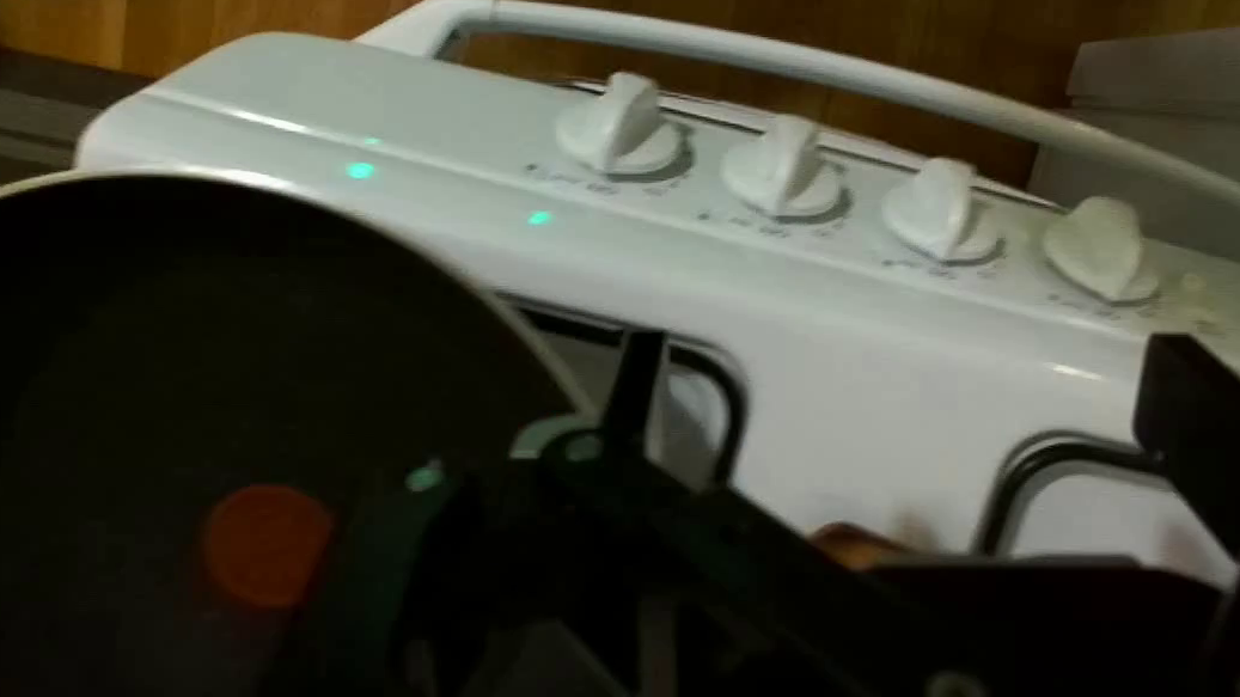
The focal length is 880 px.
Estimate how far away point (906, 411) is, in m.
0.324
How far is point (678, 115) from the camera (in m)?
0.427
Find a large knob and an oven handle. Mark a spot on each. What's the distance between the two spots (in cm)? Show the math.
Large knob: at (933, 211), depth ≈ 35.0 cm
Oven handle: at (427, 31), depth ≈ 44.3 cm
Offset across the image ≈ 25.3 cm
Depth offset = 44.3 − 35.0 = 9.3 cm
Total distance = √(offset across the image² + depth offset²) = √(25.3² + 9.3²) = 27.0 cm
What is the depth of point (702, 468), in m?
0.331
